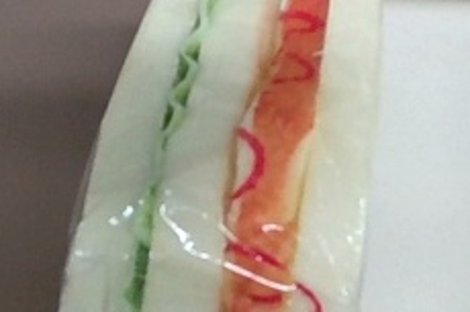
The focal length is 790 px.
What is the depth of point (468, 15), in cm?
33.7
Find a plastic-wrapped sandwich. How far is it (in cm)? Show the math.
Position in the image: (217, 253)
Opposite edges: (68, 266), (357, 293)
Apparent size = √((357 - 68)² + (293 - 266)²) = 290 px
Real size ≈ 4.6 cm
Depth = focal length × real size / apparent size = 790 × 4.6 / 290 = 12.5 cm
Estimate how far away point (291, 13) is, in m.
0.16
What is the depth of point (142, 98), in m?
0.15
